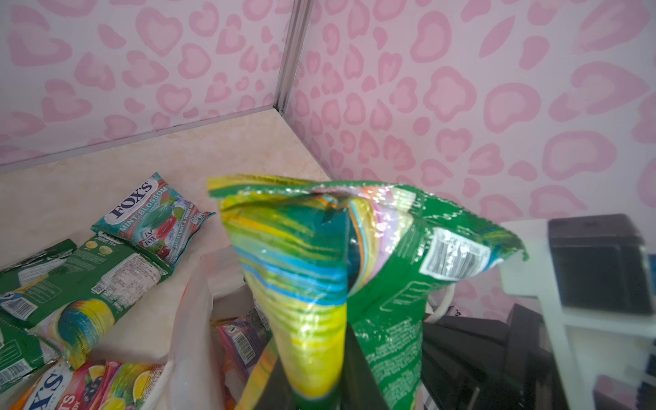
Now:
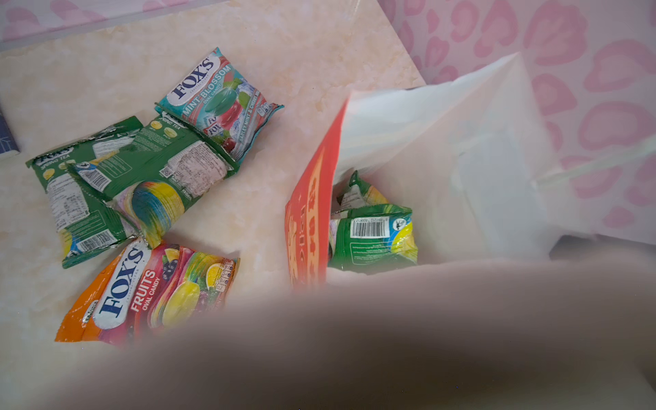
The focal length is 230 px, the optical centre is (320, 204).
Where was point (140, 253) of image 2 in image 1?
[60, 378]
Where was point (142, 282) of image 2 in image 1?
[60, 409]
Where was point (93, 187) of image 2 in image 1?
[15, 316]
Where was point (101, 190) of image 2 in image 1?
[25, 318]
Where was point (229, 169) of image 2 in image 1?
[163, 274]
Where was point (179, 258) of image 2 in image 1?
[104, 374]
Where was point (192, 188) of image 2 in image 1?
[124, 299]
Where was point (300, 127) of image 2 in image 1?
hidden
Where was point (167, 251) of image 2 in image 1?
[91, 369]
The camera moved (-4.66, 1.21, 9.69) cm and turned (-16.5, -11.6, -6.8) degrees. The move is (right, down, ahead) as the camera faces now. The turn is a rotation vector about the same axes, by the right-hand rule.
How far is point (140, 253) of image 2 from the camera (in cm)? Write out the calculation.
In image 1: (60, 378)
Lens distortion: small, but non-square pixels can throw off triangulation
Depth by eye ≈ 27.9 cm
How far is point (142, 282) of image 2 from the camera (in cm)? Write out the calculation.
In image 1: (60, 409)
Lens distortion: small, but non-square pixels can throw off triangulation
Depth by eye ≈ 26.9 cm
